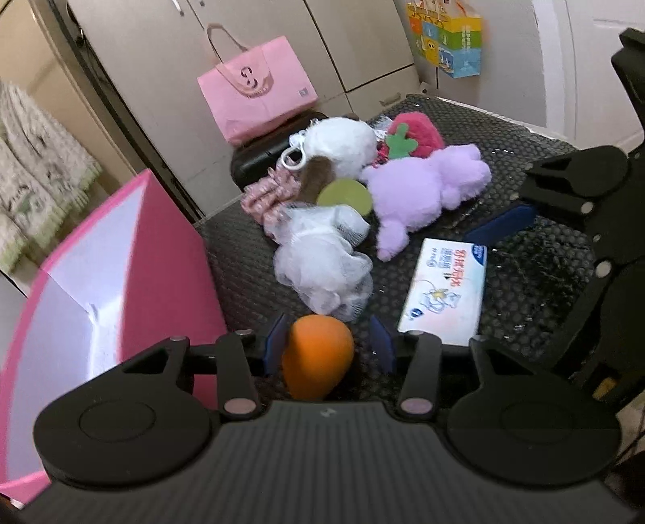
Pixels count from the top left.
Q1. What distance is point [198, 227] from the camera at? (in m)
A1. 0.371

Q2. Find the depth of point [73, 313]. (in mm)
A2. 273

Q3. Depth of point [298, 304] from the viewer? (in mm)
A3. 224

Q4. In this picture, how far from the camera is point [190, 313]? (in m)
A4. 0.186

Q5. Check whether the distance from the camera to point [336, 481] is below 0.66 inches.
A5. no

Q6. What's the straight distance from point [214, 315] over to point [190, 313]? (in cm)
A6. 4.3

